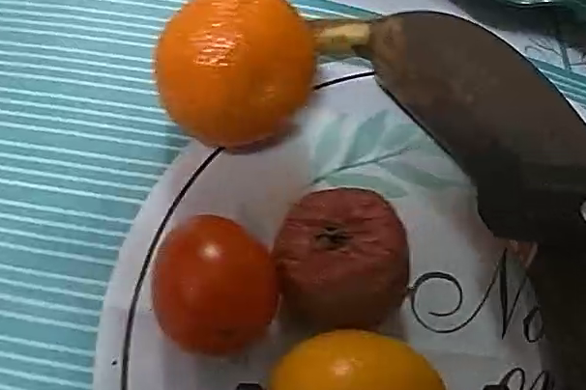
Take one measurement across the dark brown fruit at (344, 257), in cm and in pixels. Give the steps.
Real size ≈ 2.8 cm
Opposite edges: (274, 260), (408, 256)
Size in pixels = √((408 − 274)² + (260 − 256)²) = 134 px
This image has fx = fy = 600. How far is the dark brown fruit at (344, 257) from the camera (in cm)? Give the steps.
Distance from the camera = focal length × real size / size in pixels = 600 × 2.8 / 134 = 12.5 cm
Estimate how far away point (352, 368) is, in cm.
10.8
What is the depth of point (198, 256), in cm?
11.2
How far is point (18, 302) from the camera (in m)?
0.12
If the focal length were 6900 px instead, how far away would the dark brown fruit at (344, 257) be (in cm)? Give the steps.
Distance from the camera = focal length × real size / size in pixels = 6900 × 2.8 / 134 = 144.2 cm
